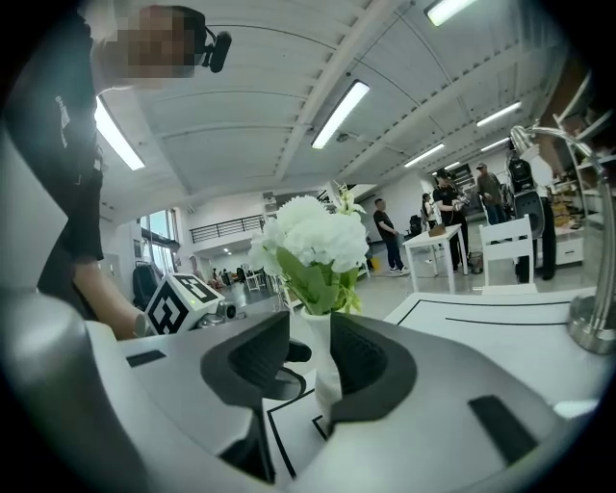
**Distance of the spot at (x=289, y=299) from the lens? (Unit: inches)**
Maybe 100.4in.

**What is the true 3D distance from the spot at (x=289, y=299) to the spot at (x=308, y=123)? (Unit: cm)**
Best guess: 288.1cm.

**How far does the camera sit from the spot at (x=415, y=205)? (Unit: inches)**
It's roughly 184.7in from the lens.

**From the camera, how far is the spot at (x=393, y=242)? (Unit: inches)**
Roughly 110.2in.

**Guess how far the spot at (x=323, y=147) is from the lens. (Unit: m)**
It's 2.670m away.

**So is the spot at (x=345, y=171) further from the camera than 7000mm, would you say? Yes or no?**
no

